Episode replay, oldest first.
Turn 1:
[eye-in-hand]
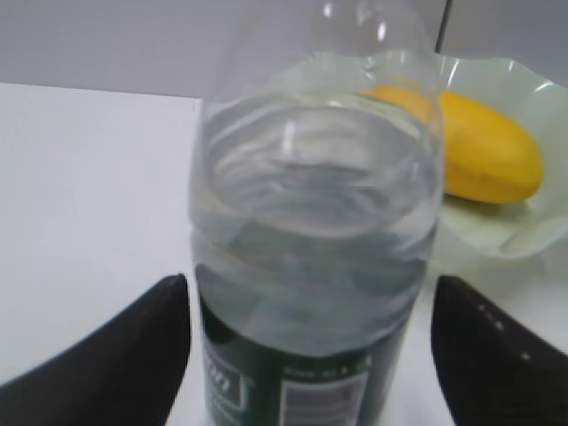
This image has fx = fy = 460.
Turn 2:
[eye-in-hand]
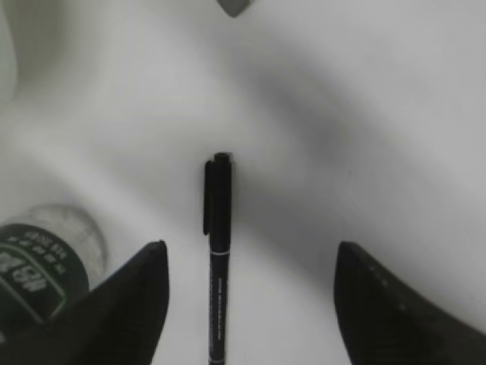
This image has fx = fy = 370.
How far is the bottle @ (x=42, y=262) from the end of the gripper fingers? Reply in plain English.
My estimate: 9cm.

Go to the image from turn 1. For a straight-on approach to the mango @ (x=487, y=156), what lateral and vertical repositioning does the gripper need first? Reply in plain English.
The offset is 10cm right and 0cm up.

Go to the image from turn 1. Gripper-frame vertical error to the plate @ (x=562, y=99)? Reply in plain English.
Shift 2cm up to line up.

